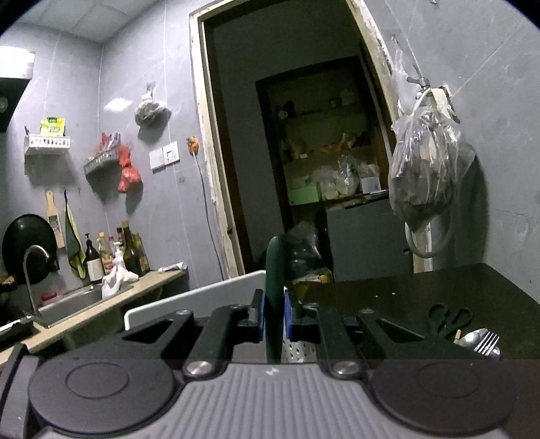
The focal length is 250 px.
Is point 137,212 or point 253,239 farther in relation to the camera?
point 253,239

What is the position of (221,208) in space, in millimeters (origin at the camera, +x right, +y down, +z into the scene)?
(-207, -110, 986)

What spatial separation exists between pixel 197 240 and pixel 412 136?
891 mm

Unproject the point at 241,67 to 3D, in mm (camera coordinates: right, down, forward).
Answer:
(-300, -1571, 1946)

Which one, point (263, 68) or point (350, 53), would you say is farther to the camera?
point (263, 68)

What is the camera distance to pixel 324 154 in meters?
2.010

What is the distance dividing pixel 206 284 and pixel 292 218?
1233 mm

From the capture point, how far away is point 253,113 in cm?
203.1

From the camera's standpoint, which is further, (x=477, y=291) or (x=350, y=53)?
(x=350, y=53)

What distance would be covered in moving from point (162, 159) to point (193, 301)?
1.044 meters

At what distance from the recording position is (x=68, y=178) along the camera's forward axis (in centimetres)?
98.5

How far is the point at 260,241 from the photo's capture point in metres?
2.172

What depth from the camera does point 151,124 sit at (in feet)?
3.341

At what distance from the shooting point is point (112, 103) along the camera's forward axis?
108.4 cm

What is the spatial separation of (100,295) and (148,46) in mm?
1336

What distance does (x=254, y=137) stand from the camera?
2065 mm

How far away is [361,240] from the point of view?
1.188 m
